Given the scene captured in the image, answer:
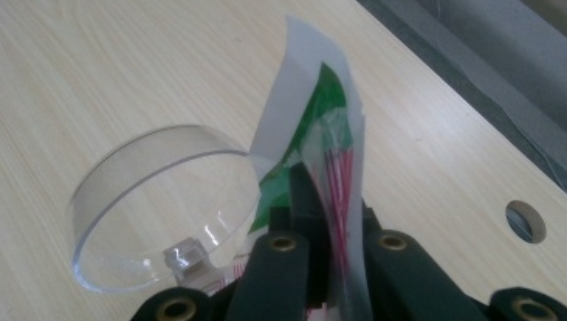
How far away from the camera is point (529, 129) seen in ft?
4.502

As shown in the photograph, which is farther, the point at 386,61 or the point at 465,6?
the point at 465,6

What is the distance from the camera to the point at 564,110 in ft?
4.872

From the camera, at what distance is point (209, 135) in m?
0.124

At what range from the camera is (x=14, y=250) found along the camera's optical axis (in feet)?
0.774

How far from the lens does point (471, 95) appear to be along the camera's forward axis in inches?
54.70

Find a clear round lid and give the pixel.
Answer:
[161,203]

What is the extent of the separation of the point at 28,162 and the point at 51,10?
0.173 metres

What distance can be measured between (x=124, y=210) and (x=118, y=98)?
0.110 metres

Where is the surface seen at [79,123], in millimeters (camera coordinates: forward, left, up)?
(291, 177, 32)

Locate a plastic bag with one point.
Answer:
(321, 134)

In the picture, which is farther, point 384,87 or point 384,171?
point 384,87

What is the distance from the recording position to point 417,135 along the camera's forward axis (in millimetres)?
377

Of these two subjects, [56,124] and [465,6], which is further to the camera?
[465,6]

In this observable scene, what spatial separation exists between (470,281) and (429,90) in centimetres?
22.7

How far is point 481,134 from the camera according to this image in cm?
40.3

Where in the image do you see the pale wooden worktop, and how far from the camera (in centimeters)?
(73, 55), 32.2 centimeters

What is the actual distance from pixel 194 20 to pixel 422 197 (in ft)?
1.024

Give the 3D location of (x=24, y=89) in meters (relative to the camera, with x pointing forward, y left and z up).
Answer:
(0.294, 0.228, 0.063)

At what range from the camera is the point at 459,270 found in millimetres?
311
